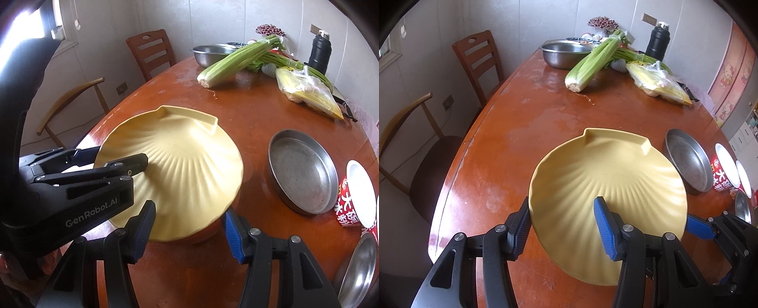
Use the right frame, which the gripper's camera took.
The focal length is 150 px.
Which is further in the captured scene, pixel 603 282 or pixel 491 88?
pixel 491 88

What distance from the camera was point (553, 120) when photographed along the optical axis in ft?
0.770

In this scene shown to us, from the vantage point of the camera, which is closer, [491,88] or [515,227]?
[515,227]

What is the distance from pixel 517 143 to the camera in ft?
0.660

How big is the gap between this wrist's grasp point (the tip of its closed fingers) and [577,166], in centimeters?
3.4

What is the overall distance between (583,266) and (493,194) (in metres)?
0.126

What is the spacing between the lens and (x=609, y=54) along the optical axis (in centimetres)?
29.4

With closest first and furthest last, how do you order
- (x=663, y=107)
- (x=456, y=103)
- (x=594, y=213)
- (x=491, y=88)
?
(x=594, y=213) → (x=663, y=107) → (x=456, y=103) → (x=491, y=88)

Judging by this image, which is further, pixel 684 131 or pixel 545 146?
pixel 684 131

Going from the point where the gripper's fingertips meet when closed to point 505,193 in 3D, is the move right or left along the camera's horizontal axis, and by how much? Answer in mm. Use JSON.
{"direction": "left", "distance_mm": 70}

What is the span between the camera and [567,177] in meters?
0.133

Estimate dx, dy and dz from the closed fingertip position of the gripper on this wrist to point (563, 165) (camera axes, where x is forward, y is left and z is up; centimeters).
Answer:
(0.4, 0.2, 3.1)

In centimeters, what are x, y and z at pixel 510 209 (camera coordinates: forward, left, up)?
(14.8, 6.2, -5.3)

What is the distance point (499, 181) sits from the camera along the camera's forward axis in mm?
166

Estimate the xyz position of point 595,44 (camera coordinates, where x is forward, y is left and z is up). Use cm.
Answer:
(53.0, -14.8, 57.4)

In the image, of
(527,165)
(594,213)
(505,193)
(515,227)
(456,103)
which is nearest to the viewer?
(515,227)

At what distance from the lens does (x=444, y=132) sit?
29.56 inches

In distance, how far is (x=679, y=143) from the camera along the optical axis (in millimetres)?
230

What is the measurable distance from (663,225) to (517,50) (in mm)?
1234

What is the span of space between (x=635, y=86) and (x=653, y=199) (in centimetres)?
37.6

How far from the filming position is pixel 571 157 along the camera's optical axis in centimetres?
13.9

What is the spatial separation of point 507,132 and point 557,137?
7.8 centimetres

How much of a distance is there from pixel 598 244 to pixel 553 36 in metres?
1.150

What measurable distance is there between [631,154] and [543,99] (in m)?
0.204

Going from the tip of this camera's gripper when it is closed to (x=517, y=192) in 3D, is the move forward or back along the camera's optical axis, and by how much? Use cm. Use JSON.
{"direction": "forward", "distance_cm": 3.0}

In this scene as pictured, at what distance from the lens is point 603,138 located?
0.149m

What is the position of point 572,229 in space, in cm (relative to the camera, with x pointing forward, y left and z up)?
(10.9, -0.5, -5.4)
